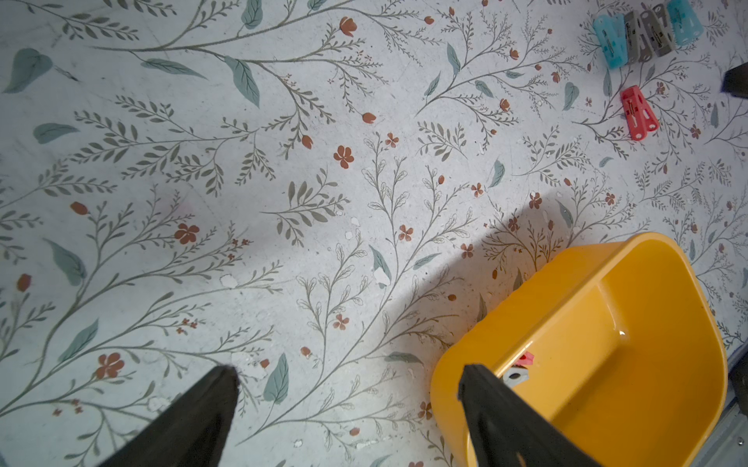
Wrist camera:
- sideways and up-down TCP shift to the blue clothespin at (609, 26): right 0.29 m, up 0.15 m
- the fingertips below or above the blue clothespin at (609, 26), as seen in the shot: below
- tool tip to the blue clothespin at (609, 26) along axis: 0.31 m
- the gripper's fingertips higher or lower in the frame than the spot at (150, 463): higher
